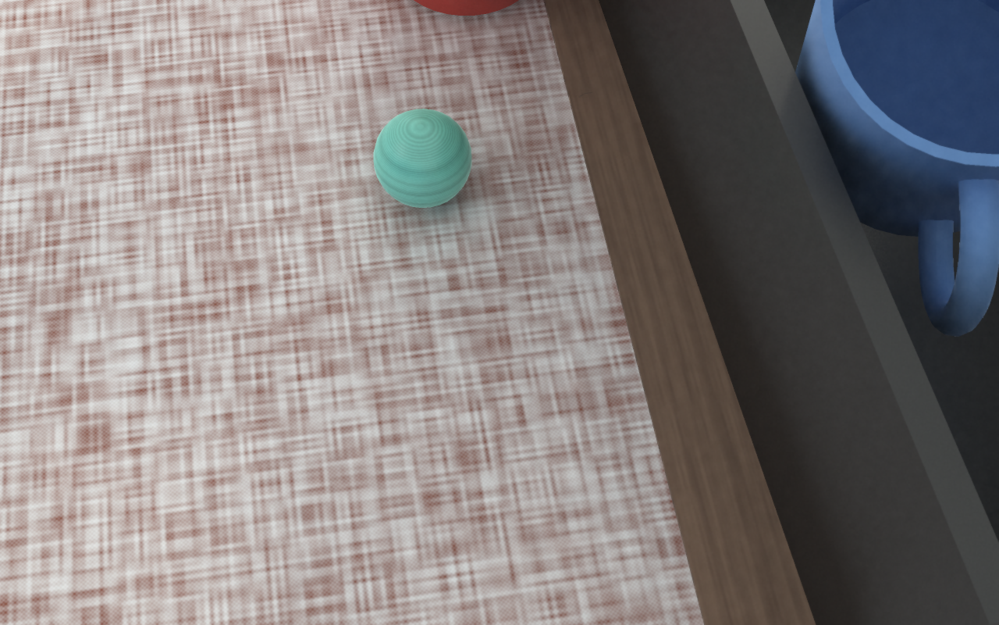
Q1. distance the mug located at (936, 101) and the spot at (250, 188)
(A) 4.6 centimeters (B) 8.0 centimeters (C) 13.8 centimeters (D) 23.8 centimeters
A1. D

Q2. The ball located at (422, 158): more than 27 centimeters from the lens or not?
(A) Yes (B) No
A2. A

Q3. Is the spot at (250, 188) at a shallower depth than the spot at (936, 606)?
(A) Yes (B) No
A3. B

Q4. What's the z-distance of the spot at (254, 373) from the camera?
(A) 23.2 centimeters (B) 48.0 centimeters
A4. B

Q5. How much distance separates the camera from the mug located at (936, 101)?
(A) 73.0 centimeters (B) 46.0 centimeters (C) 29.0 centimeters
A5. B

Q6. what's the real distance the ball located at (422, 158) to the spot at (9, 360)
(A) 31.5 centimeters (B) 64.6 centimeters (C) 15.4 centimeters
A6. C

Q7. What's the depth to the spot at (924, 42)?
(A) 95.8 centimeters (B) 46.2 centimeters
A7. B

